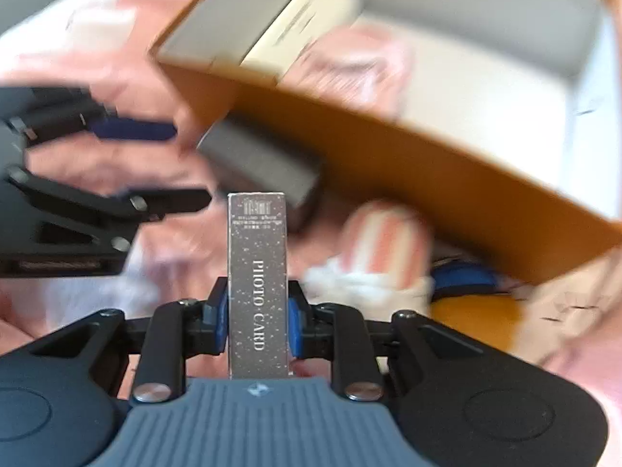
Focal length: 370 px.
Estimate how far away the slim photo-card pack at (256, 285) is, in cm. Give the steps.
Physical span ~ 1.9 cm
Edge pixels: (228, 286), (287, 285)
Apparent span = sqrt((287 - 228)**2 + (286 - 285)**2) = 59 px
Distance from the camera = focal length * physical span / apparent span = 370 * 1.9 / 59 = 11.9 cm
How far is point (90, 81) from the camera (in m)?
0.241
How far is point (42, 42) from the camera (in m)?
0.252
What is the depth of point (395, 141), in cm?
15.2
